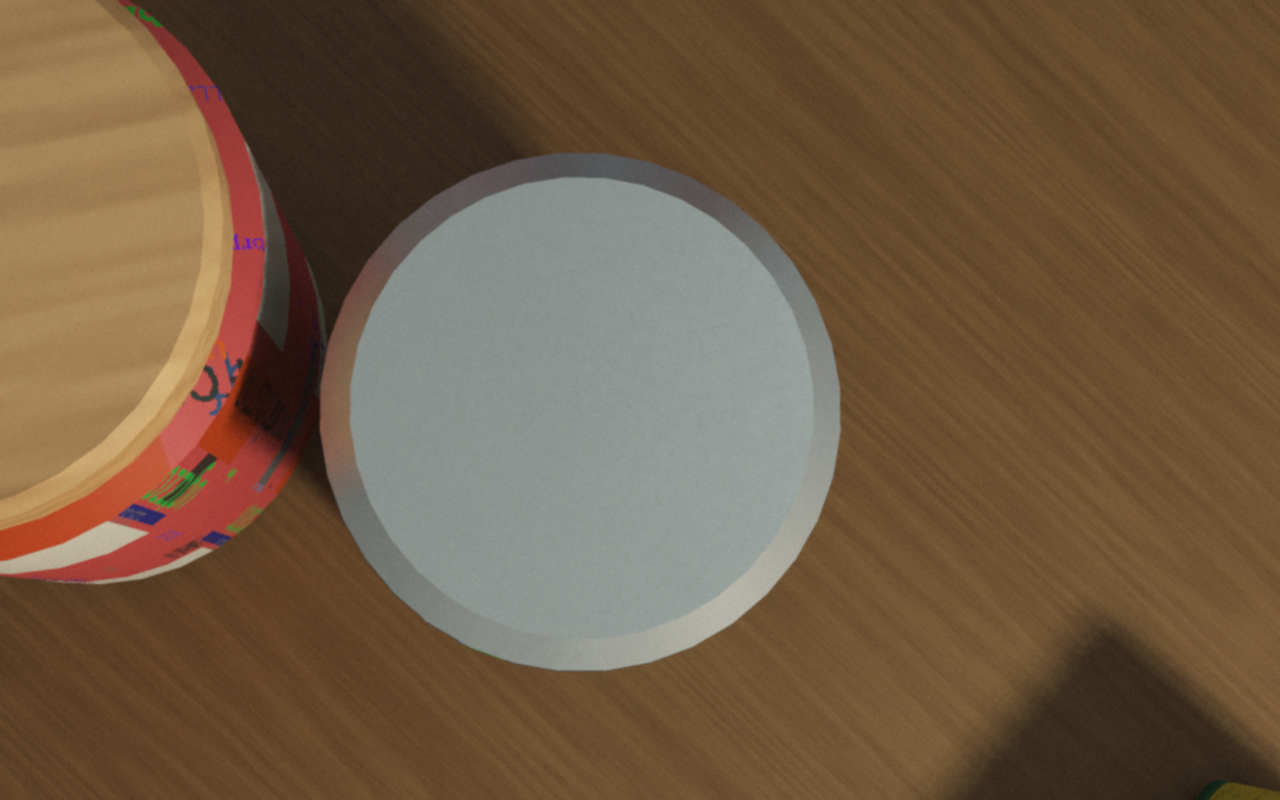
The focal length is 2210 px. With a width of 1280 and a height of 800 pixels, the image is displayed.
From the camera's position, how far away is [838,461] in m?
0.40

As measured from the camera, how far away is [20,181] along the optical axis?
26.4 cm

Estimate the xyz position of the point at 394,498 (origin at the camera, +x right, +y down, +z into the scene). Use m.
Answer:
(-0.030, 0.012, 0.273)

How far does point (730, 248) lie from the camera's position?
0.28m

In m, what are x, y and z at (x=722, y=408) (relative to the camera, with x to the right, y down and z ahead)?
(0.010, 0.001, 0.276)

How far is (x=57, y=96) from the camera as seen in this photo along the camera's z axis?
0.27m

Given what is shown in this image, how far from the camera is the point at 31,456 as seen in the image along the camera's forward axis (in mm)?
261

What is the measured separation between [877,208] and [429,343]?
151mm

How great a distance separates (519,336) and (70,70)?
63 mm

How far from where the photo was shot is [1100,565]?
0.40 metres

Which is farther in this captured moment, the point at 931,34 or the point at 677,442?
the point at 931,34

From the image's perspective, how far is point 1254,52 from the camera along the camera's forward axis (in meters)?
0.41

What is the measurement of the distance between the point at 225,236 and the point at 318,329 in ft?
0.33

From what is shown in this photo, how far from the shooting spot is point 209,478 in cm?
31.1

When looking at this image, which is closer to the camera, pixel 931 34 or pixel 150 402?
pixel 150 402

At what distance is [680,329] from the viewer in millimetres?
277

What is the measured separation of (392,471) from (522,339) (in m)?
0.02

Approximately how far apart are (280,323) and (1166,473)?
176mm

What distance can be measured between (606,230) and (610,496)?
33 millimetres

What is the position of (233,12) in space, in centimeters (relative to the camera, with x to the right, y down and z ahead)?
(-7.4, -7.0, 40.1)
